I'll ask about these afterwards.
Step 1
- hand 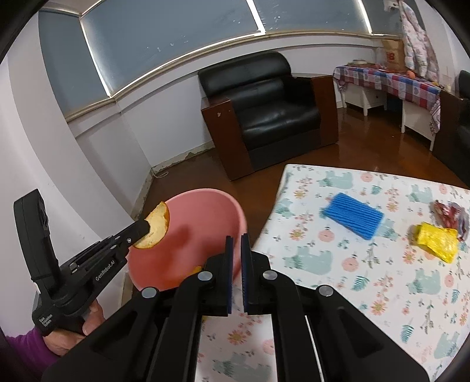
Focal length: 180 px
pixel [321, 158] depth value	45.7 inches
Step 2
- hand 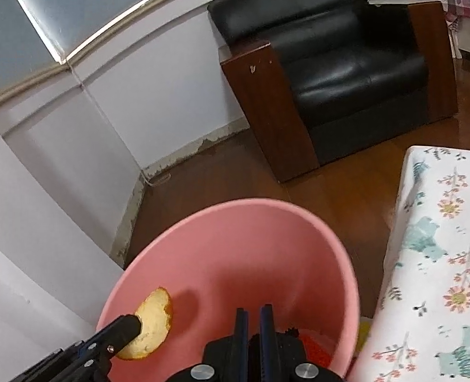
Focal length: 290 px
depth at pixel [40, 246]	26.0 inches
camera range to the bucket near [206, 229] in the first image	15.8 inches
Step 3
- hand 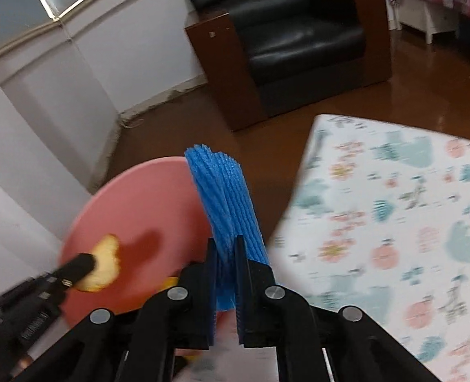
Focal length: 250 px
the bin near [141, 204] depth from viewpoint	12.6 inches
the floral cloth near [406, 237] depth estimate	6.8 inches
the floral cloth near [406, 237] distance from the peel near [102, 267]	10.4 inches
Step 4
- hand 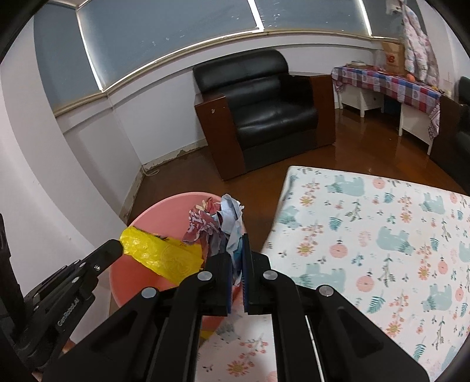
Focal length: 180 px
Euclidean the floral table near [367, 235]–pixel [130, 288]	14.2 inches
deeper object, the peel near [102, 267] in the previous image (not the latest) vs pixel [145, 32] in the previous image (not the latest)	Pixel [145, 32] in the previous image (not the latest)
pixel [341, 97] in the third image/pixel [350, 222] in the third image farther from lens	Pixel [341, 97] in the third image
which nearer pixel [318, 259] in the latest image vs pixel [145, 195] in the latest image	Pixel [318, 259] in the latest image
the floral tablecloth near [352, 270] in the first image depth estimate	7.1 inches
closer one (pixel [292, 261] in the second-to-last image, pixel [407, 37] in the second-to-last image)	Pixel [292, 261] in the second-to-last image
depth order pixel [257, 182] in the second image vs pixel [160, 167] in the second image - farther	Pixel [160, 167] in the second image
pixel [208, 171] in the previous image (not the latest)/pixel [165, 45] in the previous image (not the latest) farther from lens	Pixel [165, 45] in the previous image (not the latest)
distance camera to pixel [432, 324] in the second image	5.4 inches
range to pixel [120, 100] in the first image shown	51.9 inches
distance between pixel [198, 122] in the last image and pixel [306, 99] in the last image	40.9 inches
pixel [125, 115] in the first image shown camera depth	57.1 inches
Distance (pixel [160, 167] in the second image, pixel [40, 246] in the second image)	50.4 inches
